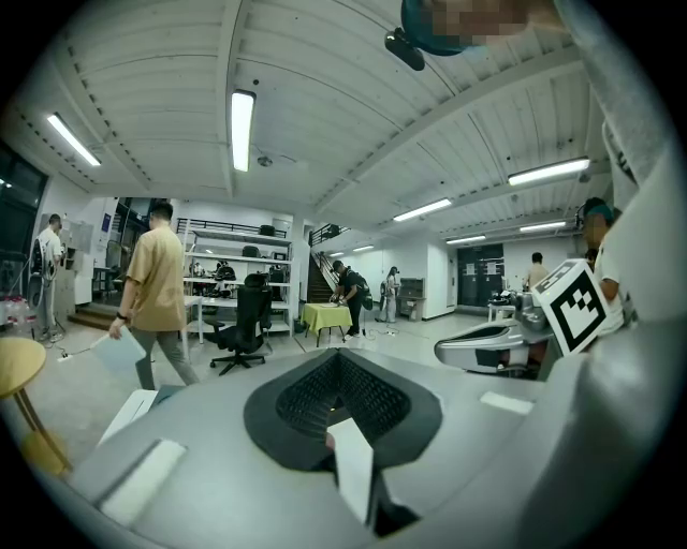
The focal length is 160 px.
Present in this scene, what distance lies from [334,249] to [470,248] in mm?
5674

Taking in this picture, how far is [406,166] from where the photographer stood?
219.2cm

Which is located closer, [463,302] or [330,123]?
[330,123]

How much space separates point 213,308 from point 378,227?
4793 millimetres

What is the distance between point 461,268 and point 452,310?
70.28 inches

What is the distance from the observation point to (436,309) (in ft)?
16.266

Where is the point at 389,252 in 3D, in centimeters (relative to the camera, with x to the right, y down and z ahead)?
(183.8, -71.7, 583.0)

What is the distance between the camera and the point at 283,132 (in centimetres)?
160.4

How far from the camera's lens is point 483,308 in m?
5.039

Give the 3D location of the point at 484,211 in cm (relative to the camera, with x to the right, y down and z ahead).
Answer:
(369.7, -153.4, 316.6)

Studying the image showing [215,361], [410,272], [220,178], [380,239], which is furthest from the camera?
[380,239]

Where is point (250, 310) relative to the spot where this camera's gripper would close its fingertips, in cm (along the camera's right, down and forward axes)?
(-92.5, 34.8, 141.7)

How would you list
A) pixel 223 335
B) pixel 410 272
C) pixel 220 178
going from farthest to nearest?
pixel 410 272
pixel 220 178
pixel 223 335

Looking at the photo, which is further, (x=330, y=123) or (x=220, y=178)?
(x=220, y=178)

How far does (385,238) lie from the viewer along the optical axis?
596.7cm

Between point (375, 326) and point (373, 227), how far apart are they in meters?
2.845

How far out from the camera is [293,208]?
3.576 meters

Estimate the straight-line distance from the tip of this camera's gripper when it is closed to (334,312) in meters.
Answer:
2.652

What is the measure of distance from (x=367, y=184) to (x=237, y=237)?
8.618ft

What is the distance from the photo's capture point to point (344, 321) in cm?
274.1

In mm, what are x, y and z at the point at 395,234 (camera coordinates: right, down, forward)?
(1974, -1326, 5454)

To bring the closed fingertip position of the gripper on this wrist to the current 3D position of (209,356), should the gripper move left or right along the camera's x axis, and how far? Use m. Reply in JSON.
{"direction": "left", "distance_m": 1.762}

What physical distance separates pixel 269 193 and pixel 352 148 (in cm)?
208.6

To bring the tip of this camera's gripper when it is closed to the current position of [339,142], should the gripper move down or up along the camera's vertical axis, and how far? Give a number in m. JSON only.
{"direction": "up", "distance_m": 1.772}

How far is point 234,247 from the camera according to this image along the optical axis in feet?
21.708

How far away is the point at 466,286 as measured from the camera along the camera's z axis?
564.5 cm

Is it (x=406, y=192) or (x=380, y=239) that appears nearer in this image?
(x=406, y=192)
